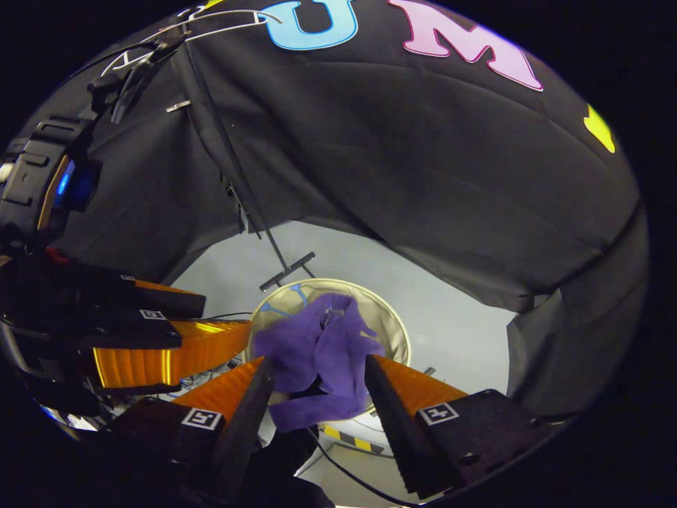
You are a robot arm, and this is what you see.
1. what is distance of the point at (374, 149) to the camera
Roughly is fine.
I'd say 57 cm.
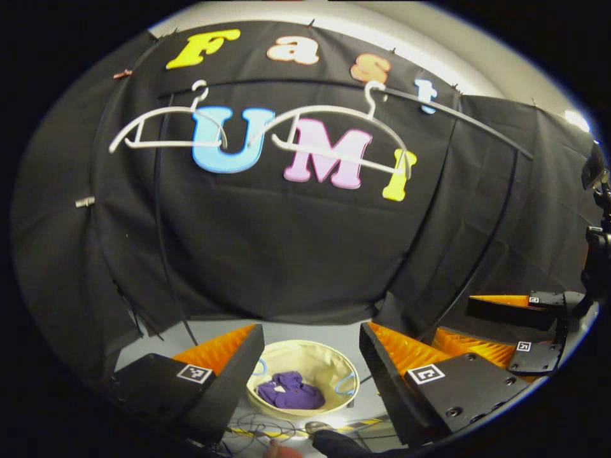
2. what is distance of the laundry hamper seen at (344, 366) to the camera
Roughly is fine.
I'd say 48 cm.
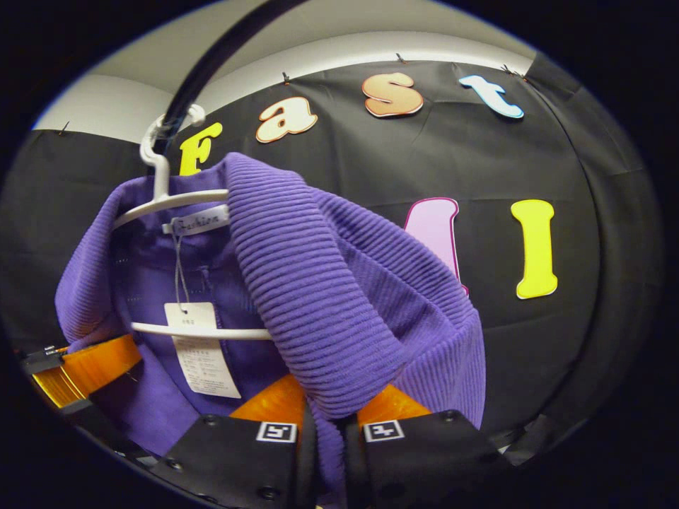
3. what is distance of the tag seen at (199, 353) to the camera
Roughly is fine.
I'd say 12 cm.
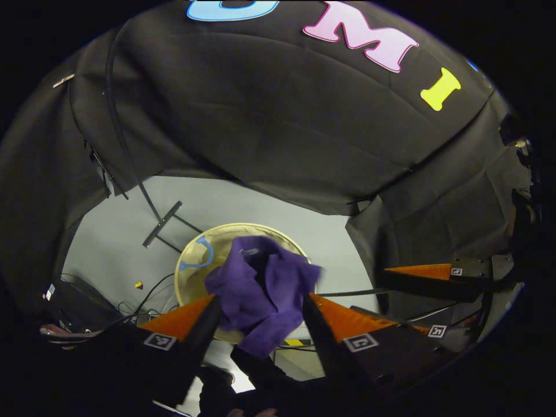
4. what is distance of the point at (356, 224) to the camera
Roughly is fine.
I'd say 115 cm.
